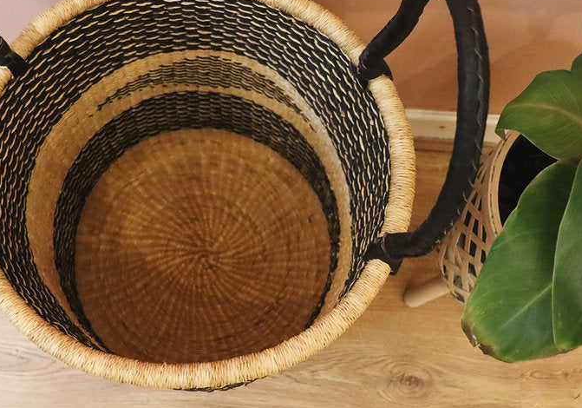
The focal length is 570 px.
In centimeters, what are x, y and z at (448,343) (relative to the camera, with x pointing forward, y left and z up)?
(104, -28, -25)

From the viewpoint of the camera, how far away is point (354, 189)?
0.84 m

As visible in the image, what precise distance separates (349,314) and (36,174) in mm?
497

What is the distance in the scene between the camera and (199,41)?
0.85m

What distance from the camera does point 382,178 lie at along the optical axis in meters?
0.74

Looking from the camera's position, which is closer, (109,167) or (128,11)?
(128,11)

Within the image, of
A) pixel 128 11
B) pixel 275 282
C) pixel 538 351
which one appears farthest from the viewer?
pixel 275 282

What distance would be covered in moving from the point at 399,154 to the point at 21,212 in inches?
20.3

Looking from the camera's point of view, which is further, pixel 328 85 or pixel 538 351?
pixel 328 85

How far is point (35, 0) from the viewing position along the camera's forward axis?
833 mm

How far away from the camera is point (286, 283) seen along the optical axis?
945 millimetres

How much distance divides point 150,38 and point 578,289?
64 centimetres

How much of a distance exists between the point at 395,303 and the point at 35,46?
0.72 meters

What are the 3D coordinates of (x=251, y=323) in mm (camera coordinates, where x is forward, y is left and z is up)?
(927, 65, -193)

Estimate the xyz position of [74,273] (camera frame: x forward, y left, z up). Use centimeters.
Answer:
(90, 35, -11)

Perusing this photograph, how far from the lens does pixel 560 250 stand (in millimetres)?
487

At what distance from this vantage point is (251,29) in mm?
811

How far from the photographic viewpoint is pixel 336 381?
100 cm

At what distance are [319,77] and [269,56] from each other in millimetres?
91

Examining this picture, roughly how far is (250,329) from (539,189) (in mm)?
521

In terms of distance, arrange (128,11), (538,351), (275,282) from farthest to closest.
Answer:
1. (275,282)
2. (128,11)
3. (538,351)

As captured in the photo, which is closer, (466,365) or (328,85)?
(328,85)

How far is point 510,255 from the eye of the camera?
55 centimetres
